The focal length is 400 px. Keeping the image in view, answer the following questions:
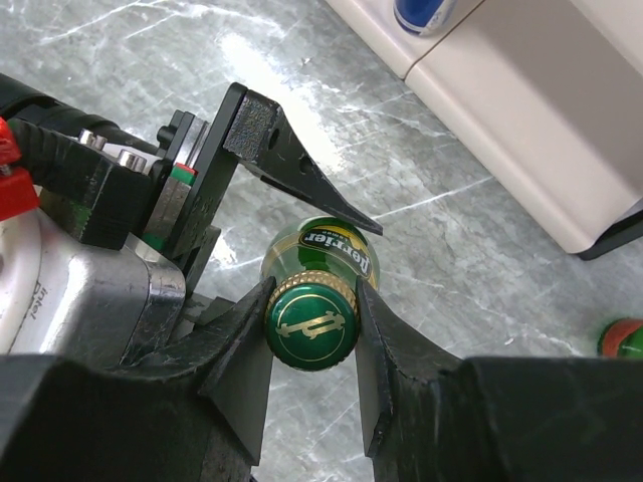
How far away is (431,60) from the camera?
0.360 meters

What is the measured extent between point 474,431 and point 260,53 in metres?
0.420

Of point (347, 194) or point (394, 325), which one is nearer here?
point (394, 325)

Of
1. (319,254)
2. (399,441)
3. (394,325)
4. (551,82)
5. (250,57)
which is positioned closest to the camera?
(399,441)

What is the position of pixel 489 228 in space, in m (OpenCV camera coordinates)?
(0.156, -0.010, 0.382)

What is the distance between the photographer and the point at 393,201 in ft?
1.265

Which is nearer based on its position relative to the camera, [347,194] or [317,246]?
[317,246]

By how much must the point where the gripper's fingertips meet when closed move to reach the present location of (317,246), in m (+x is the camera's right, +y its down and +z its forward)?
(0.001, -0.015, 0.022)

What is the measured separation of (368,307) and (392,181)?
0.924 feet

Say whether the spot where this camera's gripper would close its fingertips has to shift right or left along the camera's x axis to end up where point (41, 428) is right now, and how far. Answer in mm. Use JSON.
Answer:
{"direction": "left", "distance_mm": 18}

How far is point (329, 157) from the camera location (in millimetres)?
388

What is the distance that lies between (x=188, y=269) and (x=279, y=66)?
27.8 cm

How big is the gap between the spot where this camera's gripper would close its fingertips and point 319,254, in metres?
0.020

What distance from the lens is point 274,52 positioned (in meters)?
0.391

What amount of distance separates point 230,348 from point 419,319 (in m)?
0.323

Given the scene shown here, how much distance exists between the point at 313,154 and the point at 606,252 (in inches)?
11.13

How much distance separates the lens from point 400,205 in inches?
15.17

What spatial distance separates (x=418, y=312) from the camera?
0.384m

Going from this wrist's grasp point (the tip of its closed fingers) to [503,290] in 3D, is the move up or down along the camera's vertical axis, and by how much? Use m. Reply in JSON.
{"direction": "down", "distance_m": 0.032}

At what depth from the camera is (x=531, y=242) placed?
1.249ft

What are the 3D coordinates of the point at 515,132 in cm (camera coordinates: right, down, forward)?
(17.0, -9.7, 35.7)

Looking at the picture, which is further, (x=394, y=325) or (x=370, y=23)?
(x=370, y=23)

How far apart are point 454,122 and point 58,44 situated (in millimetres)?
404

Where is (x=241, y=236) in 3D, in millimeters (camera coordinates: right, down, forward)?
(-86, -2, 391)

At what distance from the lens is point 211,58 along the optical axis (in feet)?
1.291

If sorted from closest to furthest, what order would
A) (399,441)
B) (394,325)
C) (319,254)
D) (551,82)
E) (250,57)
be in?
(399,441) < (394,325) < (319,254) < (551,82) < (250,57)

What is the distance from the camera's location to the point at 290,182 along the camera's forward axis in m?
0.165
